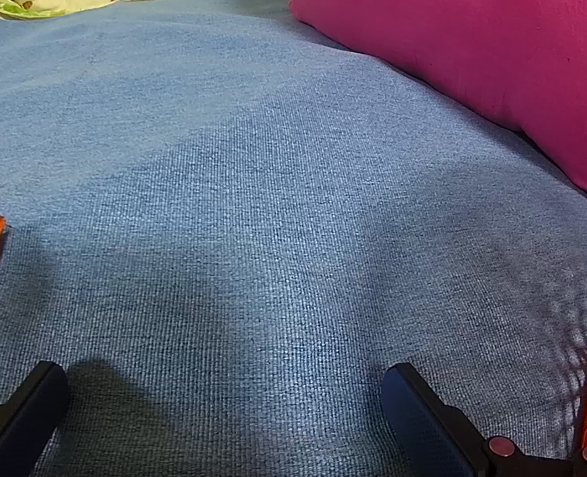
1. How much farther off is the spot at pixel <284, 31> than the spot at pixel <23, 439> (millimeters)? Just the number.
252
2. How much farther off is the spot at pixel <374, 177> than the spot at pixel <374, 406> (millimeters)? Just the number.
71
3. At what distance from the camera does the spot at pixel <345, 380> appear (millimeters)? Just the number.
110
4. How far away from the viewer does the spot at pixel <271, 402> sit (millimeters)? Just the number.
102
